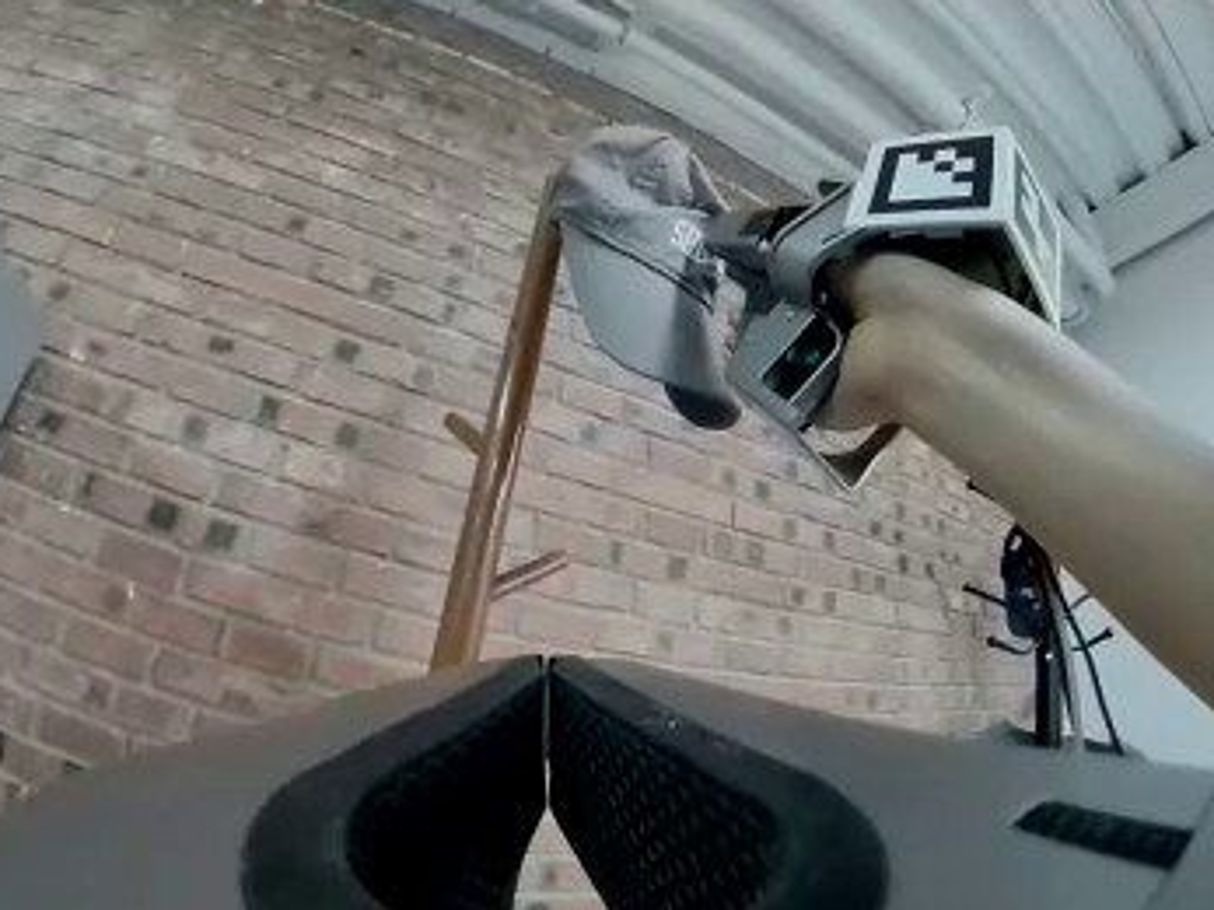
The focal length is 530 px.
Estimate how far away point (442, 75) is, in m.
1.005
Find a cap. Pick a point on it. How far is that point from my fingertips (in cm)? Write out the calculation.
Where the fingertips would meet: pixel (578, 649), depth ≈ 11.0 cm
Cap: pixel (631, 194), depth ≈ 33.9 cm
Forward = object depth − fingertip depth = 33.9 − 11.0 = 22.9 cm
Right of the fingertips ≈ 5.2 cm
Down from the fingertips ≈ -19.7 cm
Straight-line distance = √(forward² + right² + down²) = √(22.9² + 5.2² + (-19.7)²) = 30.7 cm
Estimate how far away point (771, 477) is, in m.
0.969
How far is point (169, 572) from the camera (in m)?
0.554
